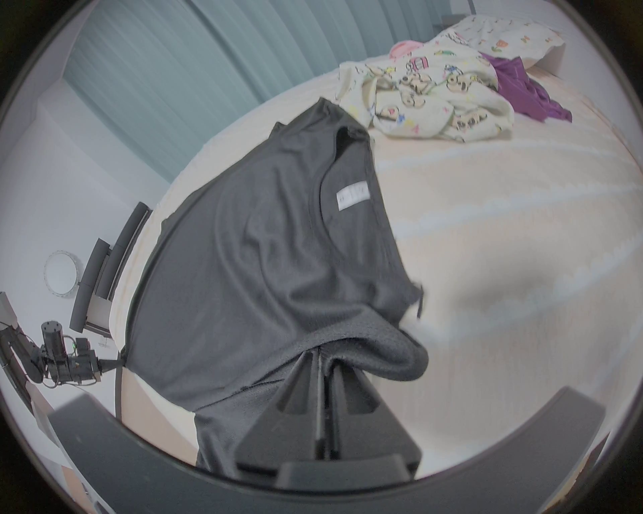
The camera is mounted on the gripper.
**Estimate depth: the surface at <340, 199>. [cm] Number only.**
16.0

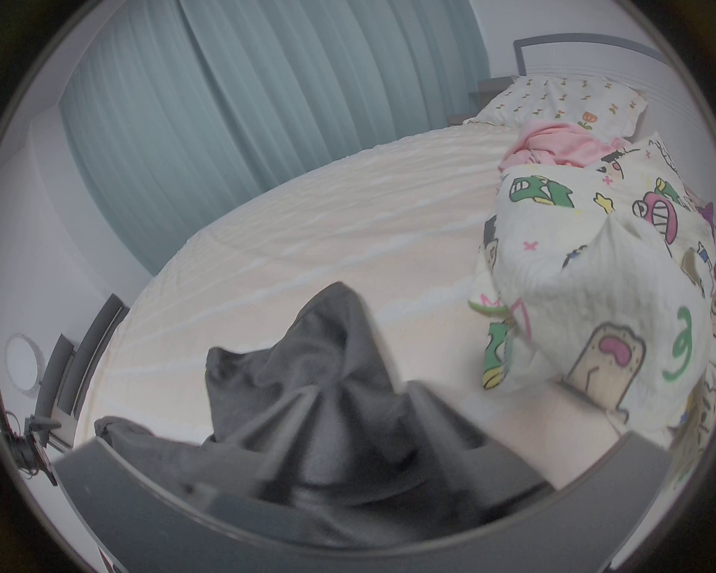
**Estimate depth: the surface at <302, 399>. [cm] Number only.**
9.5

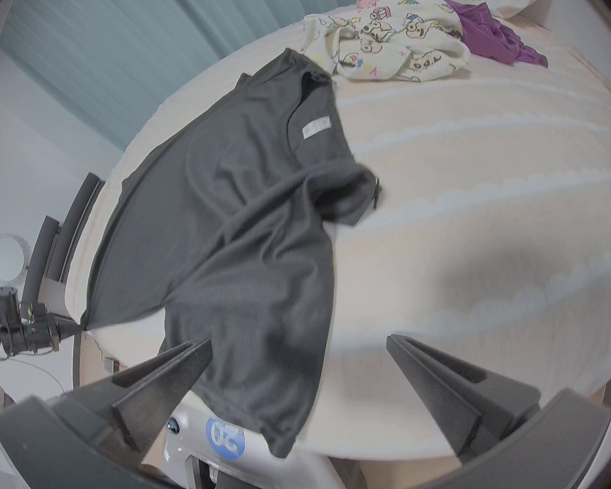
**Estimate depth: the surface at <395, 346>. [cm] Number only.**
8.2

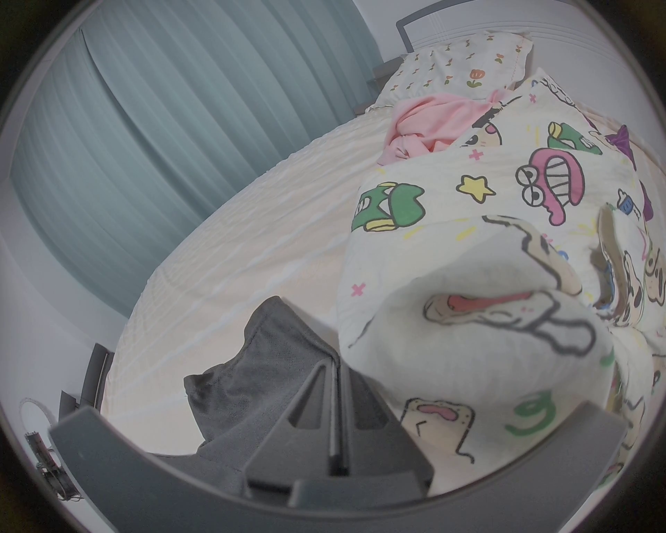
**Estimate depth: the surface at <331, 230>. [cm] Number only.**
20.7

